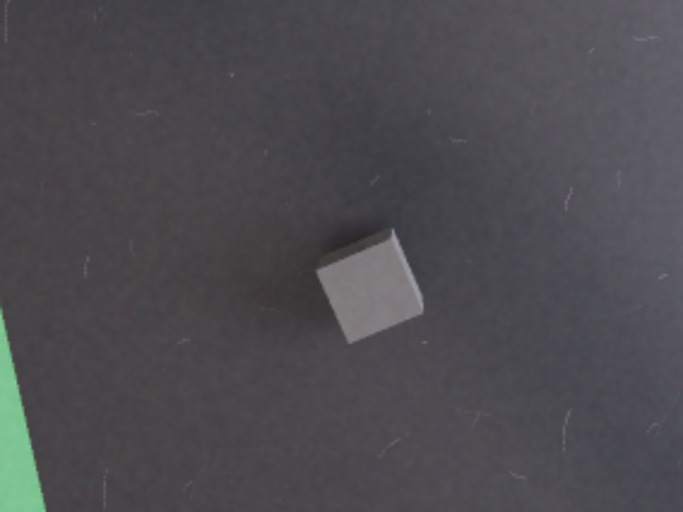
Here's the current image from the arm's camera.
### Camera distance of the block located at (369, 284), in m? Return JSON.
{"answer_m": 0.307}

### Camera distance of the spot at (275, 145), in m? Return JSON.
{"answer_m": 0.326}

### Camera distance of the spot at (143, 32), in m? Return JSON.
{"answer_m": 0.322}

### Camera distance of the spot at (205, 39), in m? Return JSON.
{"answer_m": 0.321}

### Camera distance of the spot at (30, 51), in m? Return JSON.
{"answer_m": 0.325}

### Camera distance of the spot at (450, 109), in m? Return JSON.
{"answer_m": 0.321}

